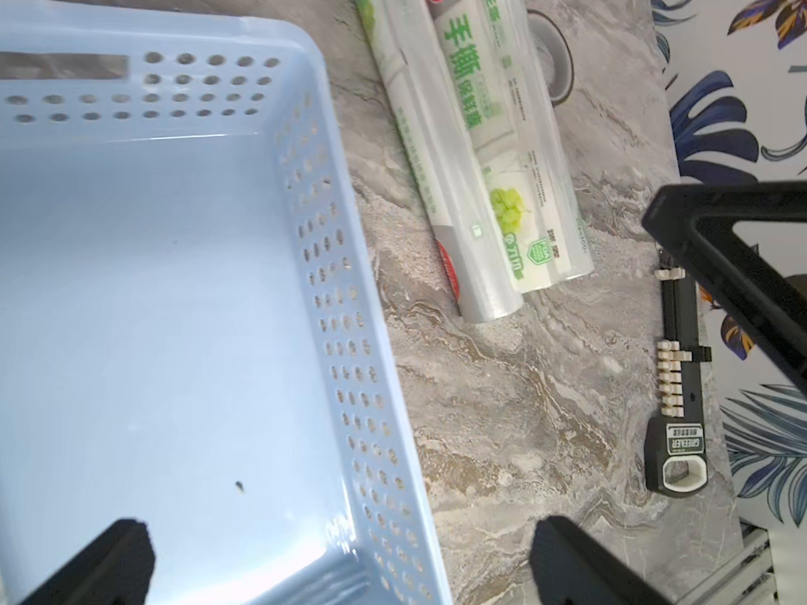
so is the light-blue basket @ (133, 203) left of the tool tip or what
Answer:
Yes.
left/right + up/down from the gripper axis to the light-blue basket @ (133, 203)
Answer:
Left 12.2 cm; up 2.8 cm.
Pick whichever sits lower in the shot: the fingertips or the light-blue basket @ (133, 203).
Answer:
The fingertips.
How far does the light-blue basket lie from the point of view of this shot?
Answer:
Roughly 24.5 cm.
